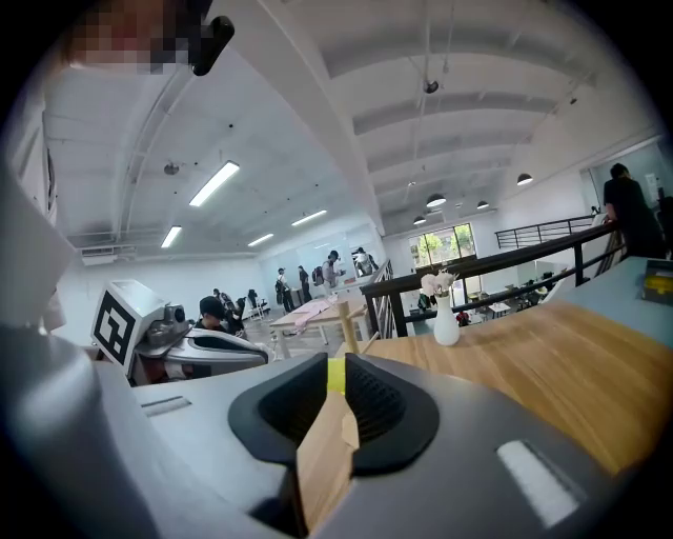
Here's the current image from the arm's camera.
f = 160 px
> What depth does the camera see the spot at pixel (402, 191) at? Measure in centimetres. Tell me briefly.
The spot at pixel (402, 191) has a depth from the camera of 509.2cm.
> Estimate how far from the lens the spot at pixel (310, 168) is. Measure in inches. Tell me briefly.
The spot at pixel (310, 168) sits 136.8in from the camera.
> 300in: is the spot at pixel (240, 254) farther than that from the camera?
no
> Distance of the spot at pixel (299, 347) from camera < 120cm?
no
